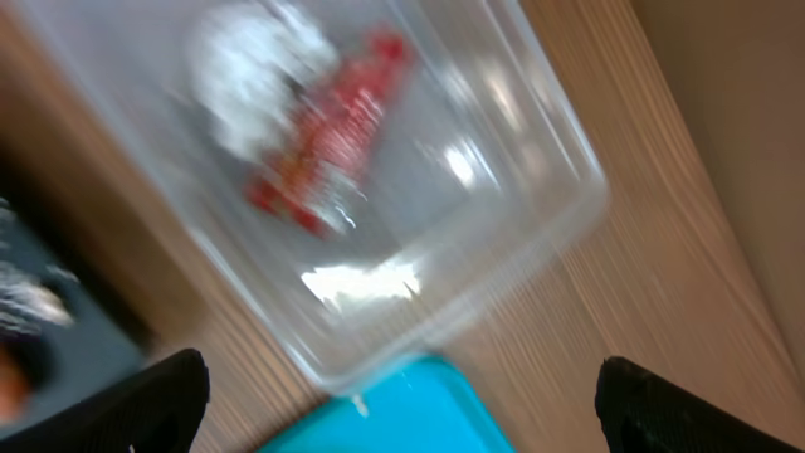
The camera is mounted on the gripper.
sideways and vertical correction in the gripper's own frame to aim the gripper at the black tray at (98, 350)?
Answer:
Left 7.7 in; down 4.4 in.
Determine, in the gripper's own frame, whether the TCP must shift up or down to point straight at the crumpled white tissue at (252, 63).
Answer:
Up.
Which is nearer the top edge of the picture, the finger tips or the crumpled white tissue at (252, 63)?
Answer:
The crumpled white tissue at (252, 63).
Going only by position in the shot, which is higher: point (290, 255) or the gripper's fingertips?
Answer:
Point (290, 255).
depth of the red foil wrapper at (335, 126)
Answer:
Approximately 10.1 in.
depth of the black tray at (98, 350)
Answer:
Approximately 10.2 in.
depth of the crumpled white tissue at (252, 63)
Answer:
Approximately 9.7 in.
